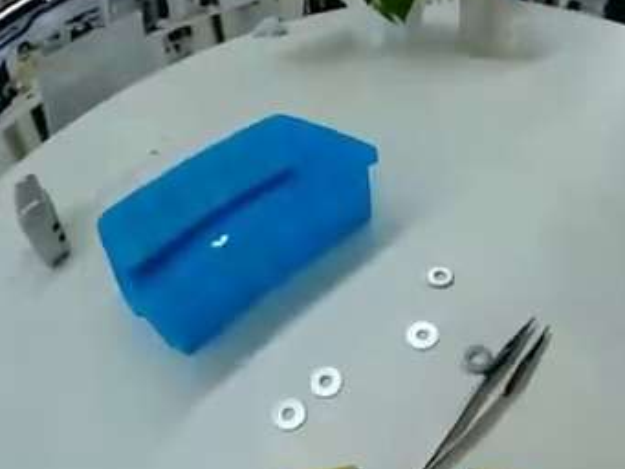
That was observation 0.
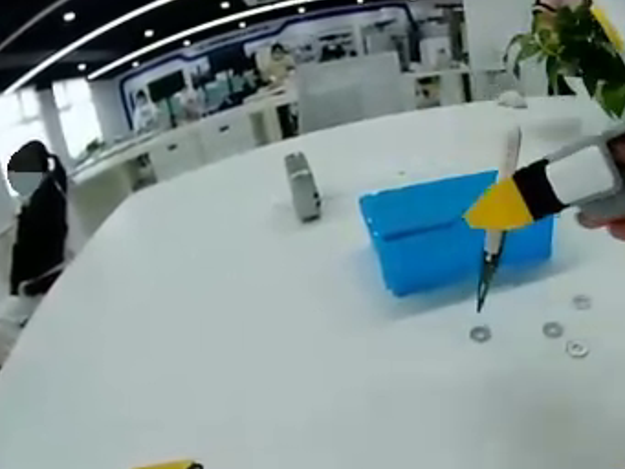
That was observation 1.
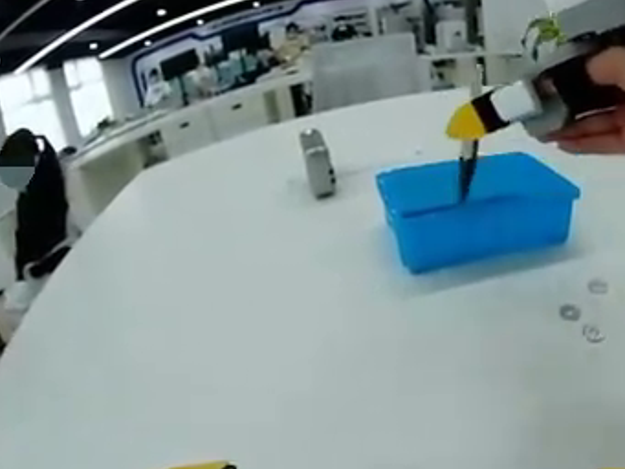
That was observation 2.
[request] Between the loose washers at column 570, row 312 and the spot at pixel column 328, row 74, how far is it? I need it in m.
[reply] About 1.599m.
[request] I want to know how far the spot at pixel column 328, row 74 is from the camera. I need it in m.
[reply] About 1.626m.
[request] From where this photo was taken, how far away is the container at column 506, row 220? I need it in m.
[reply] About 0.292m.
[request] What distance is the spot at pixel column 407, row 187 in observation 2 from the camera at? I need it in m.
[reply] About 0.396m.
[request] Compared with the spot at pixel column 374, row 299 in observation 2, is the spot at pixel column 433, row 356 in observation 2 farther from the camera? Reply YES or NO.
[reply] NO.
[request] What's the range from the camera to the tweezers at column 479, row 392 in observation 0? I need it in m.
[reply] About 0.159m.
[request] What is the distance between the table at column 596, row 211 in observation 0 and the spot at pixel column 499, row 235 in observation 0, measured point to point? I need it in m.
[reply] About 0.091m.
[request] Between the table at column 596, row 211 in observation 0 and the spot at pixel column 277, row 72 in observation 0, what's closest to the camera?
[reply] The table at column 596, row 211 in observation 0.
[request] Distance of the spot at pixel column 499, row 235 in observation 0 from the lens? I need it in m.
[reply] About 0.236m.
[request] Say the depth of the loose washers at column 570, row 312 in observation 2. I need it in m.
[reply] About 0.230m.
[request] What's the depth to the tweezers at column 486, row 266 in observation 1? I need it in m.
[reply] About 0.220m.
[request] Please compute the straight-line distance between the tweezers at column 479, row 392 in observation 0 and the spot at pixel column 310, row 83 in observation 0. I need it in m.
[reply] About 0.485m.
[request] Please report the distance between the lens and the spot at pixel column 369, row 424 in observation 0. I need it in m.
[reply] About 0.162m.
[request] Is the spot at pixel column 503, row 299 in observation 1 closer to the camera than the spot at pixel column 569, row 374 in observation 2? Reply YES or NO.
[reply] NO.
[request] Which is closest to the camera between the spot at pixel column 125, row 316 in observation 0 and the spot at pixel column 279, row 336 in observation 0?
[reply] The spot at pixel column 279, row 336 in observation 0.
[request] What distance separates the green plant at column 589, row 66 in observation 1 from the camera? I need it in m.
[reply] About 0.532m.
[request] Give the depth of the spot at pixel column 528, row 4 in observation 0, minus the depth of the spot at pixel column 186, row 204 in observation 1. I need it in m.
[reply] 0.384m.
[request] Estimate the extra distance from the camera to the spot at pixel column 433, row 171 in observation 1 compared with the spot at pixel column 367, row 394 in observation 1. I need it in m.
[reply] About 0.347m.
